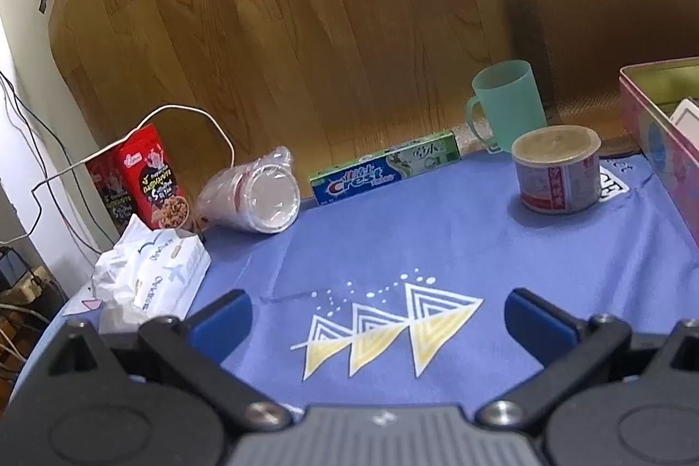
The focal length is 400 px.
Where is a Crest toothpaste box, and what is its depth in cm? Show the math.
Position in the image: (421, 155)
Edges: (312, 191), (456, 143)
Size in pixels = √((456 - 312)² + (191 - 143)²) = 152 px
Actual size ≈ 20.4 cm
Depth = focal length × actual size / size in pixels = 400 × 20.4 / 152 = 53.7 cm
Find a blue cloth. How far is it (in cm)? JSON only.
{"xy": [435, 248], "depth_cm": 36.7}
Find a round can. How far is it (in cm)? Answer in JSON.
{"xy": [556, 160], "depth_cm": 32.5}
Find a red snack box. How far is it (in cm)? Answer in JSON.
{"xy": [140, 158], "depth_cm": 46.2}
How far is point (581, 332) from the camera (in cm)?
8.9
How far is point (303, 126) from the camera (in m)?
0.609
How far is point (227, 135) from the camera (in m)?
0.616
